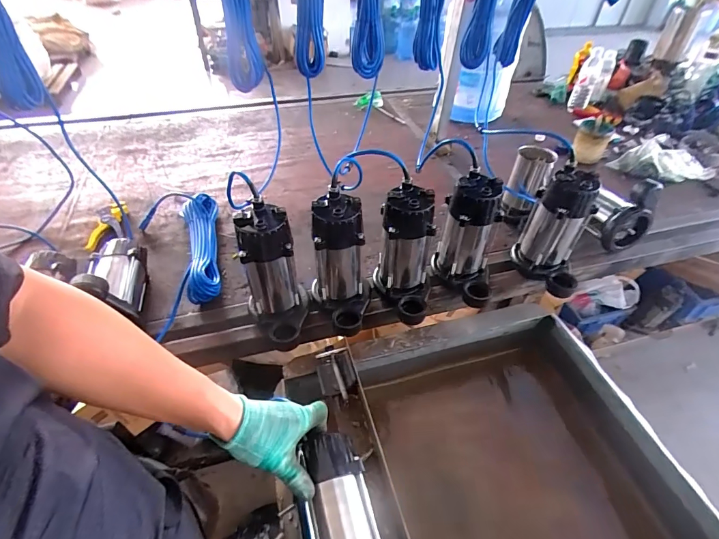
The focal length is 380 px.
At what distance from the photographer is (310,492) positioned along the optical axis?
17.80 inches

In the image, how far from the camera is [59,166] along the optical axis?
3.700ft

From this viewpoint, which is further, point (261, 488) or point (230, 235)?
point (261, 488)

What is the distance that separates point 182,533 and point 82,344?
21.0cm

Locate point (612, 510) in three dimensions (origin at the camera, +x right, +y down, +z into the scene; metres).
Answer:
(0.398, 0.380, 0.606)

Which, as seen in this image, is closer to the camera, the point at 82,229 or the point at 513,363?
the point at 513,363

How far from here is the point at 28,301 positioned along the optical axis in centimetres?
34.3

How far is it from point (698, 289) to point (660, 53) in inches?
34.91

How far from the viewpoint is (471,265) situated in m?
0.81

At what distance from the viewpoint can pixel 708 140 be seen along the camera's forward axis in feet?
4.02

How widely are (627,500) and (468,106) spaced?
117.1 centimetres

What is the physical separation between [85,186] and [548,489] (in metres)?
1.34

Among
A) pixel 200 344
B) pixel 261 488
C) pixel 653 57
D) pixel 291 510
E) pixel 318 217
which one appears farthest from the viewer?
pixel 653 57

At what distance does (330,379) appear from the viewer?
0.67 m

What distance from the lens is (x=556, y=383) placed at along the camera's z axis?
704mm

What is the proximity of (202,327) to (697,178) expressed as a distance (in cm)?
135.1

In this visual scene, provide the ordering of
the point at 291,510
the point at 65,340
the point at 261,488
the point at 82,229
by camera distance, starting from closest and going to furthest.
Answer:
the point at 65,340 → the point at 291,510 → the point at 82,229 → the point at 261,488

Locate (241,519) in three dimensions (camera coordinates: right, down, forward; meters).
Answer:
(-0.355, 0.750, 1.155)

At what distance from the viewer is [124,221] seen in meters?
0.96

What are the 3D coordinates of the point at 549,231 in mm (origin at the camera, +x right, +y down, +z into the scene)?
(382, -76, 774)

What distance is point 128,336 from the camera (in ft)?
1.31

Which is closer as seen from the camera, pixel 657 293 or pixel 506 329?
pixel 506 329

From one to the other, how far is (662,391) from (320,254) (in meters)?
1.51
